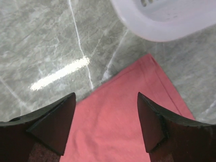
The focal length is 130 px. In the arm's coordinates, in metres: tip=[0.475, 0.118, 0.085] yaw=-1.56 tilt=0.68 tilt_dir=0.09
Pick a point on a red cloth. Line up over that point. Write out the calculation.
Red cloth: at (128, 118)
Going straight down, the gripper lands at: (110, 83)
Error right in the image ≈ 0.030 m
Error up in the image ≈ -0.060 m
Image right, in the arm's axes = (cos(yaw), sin(yaw)) = (cos(-1.56), sin(-1.56)) = (0.011, -1.000)
Image up, in the arm's axes = (-sin(yaw), cos(yaw)) = (1.000, 0.011)
Move = error right * image right + error up * image up = 0.030 * (0.011, -1.000) + (-0.060) * (1.000, 0.011) = (-0.060, -0.031) m
Target = tip + move = (0.475, 0.118) + (-0.060, -0.031) = (0.415, 0.087) m
Length of the move = sqrt((-0.060)^2 + (-0.031)^2) = 0.068 m
Lined up before the move (within 0.02 m)? 0.068 >= 0.02, so no
